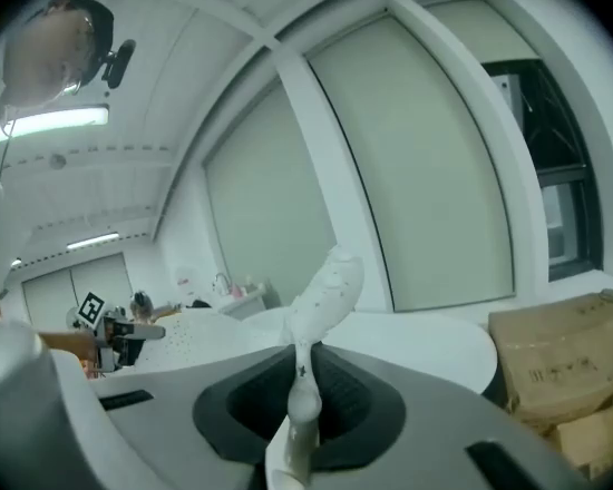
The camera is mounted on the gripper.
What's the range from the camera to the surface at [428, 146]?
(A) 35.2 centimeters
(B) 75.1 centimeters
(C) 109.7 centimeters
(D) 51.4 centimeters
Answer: (B)
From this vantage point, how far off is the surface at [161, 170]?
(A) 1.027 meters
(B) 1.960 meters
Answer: (B)
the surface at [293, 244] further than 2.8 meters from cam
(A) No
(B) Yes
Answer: (A)
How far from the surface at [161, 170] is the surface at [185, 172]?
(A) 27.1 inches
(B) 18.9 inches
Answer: (B)
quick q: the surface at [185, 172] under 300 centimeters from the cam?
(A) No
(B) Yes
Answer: (B)
